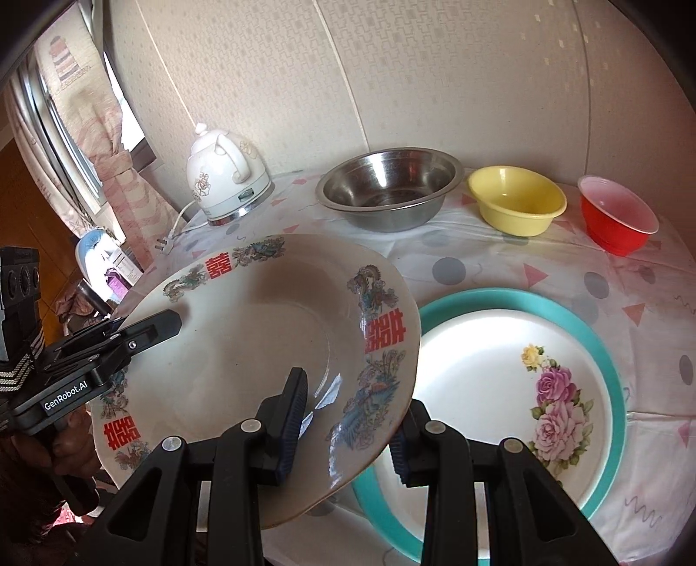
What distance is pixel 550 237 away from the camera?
218 mm

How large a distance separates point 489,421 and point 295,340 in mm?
132

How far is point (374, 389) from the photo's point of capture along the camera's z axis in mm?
100

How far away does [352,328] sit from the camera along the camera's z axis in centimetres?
13.8

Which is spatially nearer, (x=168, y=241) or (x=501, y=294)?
(x=501, y=294)

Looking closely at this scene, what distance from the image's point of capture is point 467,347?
16.3 cm

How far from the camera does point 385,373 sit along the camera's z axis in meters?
0.101

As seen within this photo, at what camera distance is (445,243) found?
254 millimetres

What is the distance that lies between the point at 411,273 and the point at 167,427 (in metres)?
0.231

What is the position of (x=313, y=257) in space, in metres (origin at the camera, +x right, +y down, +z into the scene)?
(-0.019, -0.030, 0.171)

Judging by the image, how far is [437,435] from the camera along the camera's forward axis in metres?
0.071

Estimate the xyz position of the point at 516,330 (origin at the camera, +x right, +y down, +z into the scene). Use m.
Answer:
(0.118, 0.018, 0.154)

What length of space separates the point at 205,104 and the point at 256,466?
2.176 ft

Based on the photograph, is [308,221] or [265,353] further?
[308,221]

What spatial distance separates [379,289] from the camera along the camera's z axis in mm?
136

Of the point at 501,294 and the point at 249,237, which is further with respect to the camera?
the point at 249,237

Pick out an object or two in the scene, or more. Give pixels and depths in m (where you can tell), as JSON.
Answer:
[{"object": "teal plate", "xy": [614, 396]}, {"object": "steel bowl", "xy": [389, 186], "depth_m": 0.341}, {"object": "yellow bowl", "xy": [517, 200], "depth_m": 0.256}, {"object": "red bowl", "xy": [617, 215]}, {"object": "white rose-pattern plate", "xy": [500, 383], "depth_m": 0.150}]

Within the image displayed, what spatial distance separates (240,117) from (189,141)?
0.655ft
